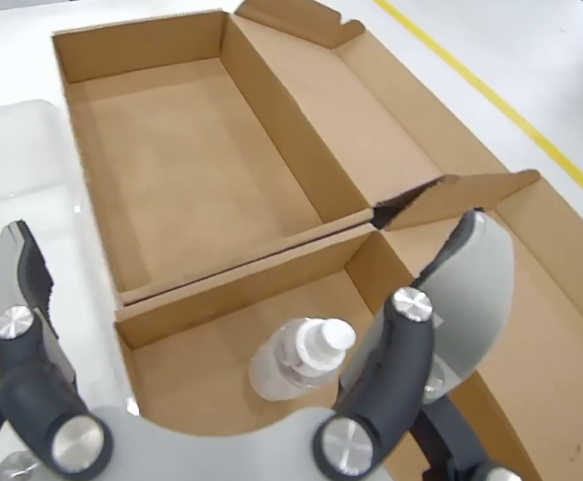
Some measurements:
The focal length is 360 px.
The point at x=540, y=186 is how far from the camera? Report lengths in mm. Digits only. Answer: 418
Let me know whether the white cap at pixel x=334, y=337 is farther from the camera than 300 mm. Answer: no
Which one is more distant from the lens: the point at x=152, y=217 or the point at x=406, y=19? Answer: point at x=406, y=19
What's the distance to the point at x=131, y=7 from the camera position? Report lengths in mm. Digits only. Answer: 475
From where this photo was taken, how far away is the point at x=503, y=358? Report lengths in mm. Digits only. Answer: 289
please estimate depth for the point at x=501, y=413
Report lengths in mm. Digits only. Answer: 261
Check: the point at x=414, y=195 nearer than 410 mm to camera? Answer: yes
